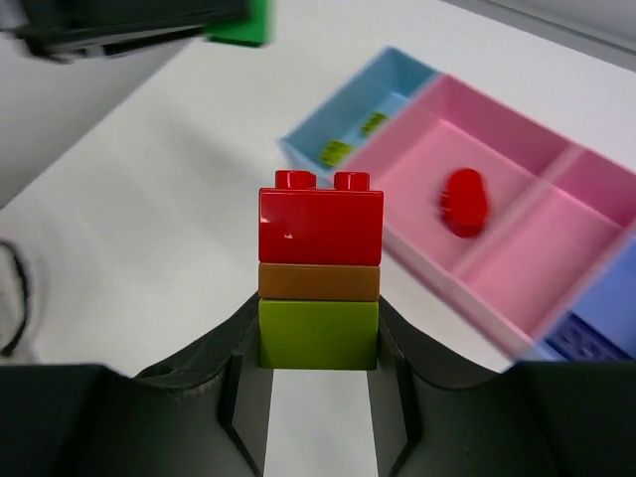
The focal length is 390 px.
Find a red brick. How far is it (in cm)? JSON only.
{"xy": [320, 227], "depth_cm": 10.3}
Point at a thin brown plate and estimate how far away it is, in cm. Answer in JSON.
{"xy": [318, 282], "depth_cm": 10.5}
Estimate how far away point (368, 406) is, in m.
0.35
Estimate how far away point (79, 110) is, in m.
0.67
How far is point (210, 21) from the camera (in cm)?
17.4
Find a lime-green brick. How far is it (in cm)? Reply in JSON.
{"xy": [318, 334], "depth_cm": 10.6}
